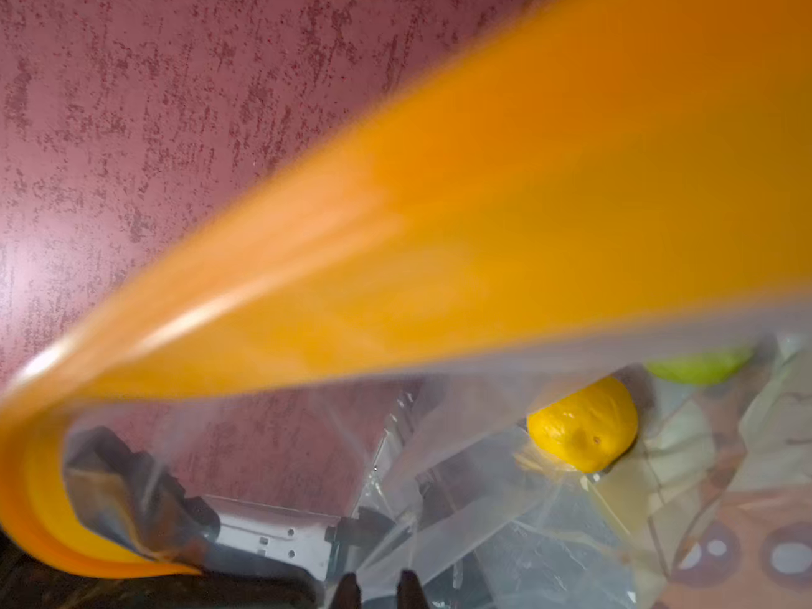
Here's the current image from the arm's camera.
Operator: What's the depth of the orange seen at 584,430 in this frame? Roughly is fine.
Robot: Close to 30 centimetres.
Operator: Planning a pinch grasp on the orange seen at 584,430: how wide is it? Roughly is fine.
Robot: 7 centimetres wide.
